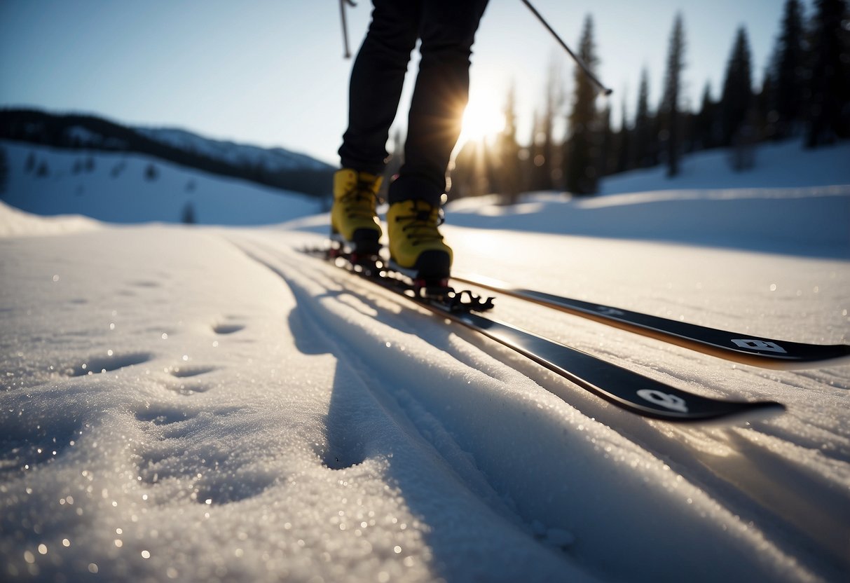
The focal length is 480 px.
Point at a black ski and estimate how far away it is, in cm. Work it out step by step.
Position in the image: (573, 359)
Edges: (314, 254), (780, 410)
Span in the image = sqrt((780 - 314)**2 + (410 - 254)**2) = 491 px
Actual span ~ 84.6 cm
Distance = focal length * actual span / span in the image = 480 * 84.6 / 491 = 82.7 cm
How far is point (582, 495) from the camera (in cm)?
65.2
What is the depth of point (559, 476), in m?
0.674
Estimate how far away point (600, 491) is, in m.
0.643
